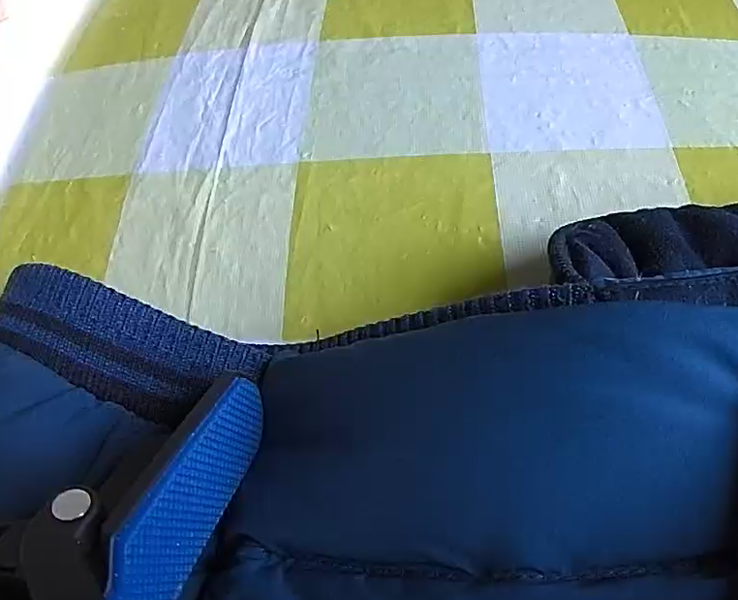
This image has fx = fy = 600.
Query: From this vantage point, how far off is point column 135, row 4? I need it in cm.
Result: 23.3 centimetres.
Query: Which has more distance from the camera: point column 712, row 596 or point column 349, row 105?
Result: Point column 349, row 105.
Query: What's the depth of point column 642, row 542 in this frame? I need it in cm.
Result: 8.8 centimetres.
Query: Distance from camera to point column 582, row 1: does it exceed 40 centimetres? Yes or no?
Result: No.
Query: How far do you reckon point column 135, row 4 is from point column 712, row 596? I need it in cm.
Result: 28.8 centimetres.
